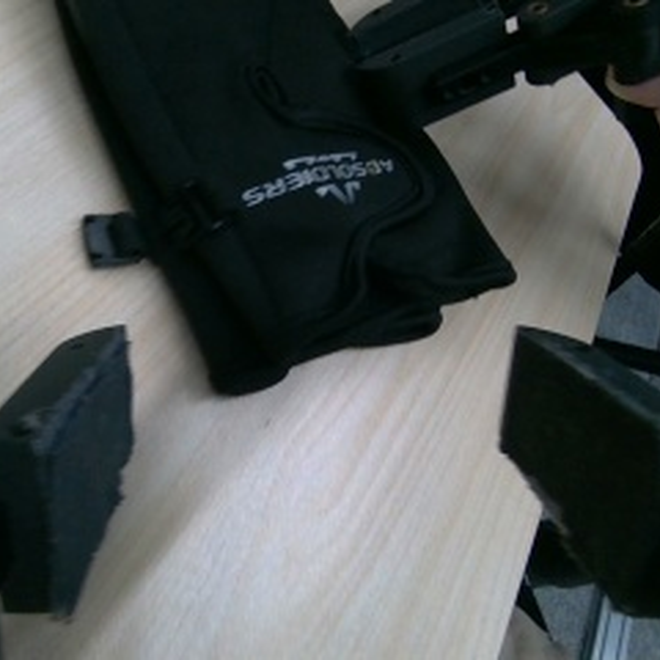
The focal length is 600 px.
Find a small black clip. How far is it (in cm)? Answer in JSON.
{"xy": [114, 237], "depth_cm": 14.8}
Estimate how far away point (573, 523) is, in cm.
8.3
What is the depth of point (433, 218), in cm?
18.2
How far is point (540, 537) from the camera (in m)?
0.439
